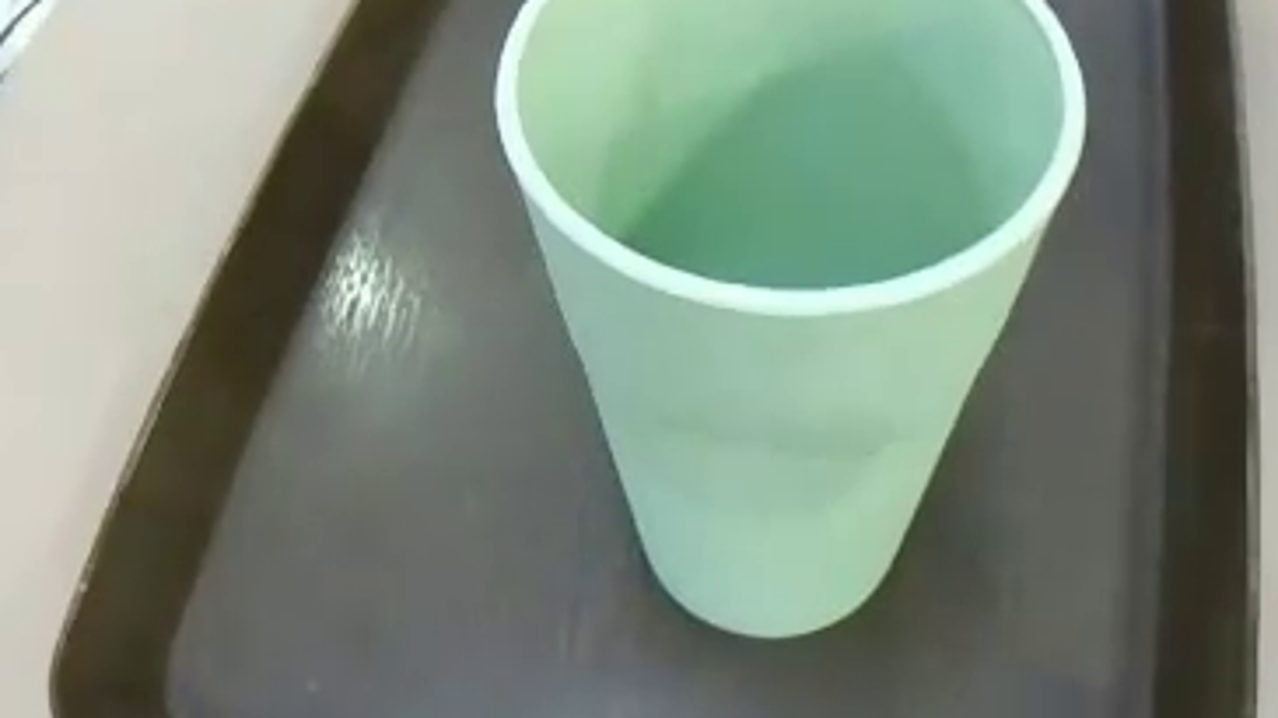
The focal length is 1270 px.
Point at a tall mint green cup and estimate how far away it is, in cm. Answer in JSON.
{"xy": [789, 117], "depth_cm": 24.2}
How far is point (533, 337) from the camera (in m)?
0.350
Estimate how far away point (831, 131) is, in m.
0.243
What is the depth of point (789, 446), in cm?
20.2
